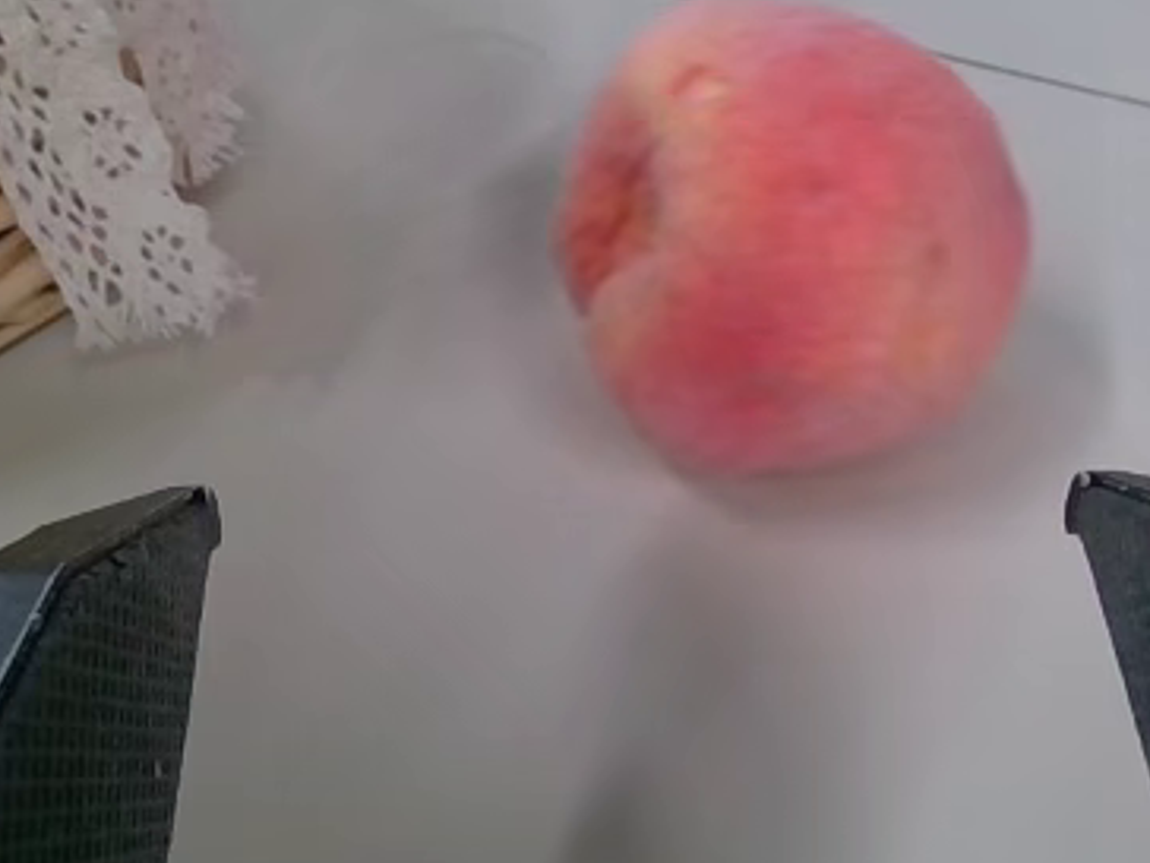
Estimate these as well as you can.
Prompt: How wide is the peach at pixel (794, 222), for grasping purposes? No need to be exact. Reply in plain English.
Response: To fit around the peach at pixel (794, 222), the fingers should spread 63 mm.

